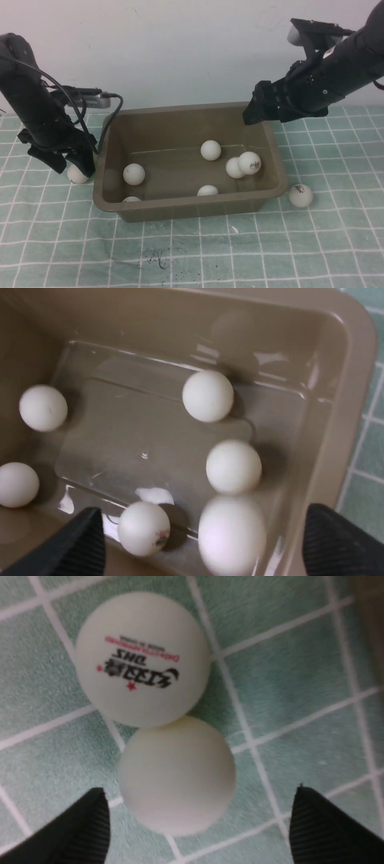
the brown bin at 151,428 depth from viewpoint = 32.4 cm.
nearer the camera, point 287,305 or point 192,350 = Point 287,305.
depth of point 131,414 = 33.4 cm.
point 298,420 camera distance = 28.4 cm.
